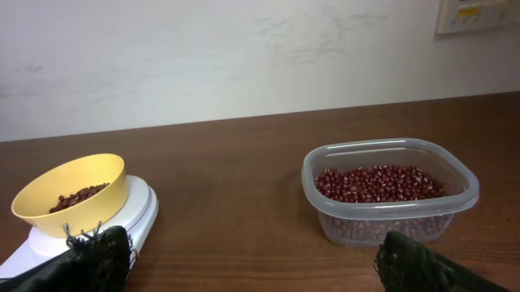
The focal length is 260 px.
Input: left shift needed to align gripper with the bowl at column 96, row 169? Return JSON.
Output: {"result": true}
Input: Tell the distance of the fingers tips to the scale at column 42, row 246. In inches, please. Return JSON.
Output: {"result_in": 12.9}
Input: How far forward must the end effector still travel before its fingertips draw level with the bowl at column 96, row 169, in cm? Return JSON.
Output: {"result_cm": 24.6}
